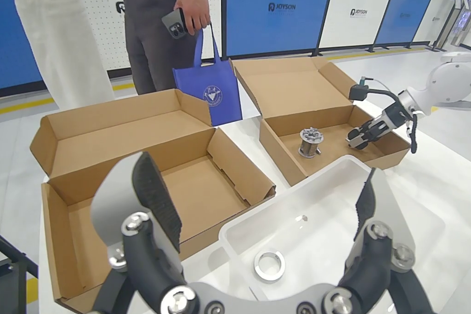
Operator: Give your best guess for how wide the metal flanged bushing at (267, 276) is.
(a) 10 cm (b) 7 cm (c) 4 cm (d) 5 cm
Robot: (d) 5 cm
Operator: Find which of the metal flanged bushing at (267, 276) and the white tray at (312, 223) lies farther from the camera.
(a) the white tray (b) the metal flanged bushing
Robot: (a) the white tray
